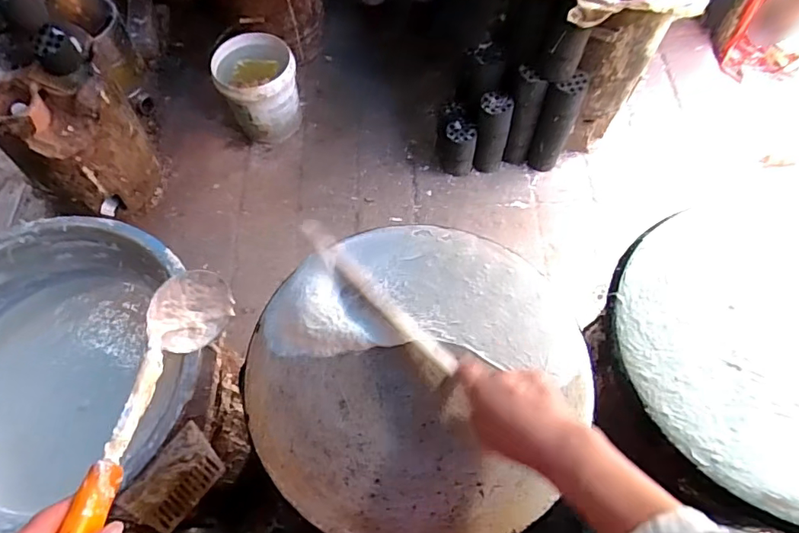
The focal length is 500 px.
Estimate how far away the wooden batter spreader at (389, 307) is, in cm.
58.1
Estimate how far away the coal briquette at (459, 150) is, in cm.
162.7
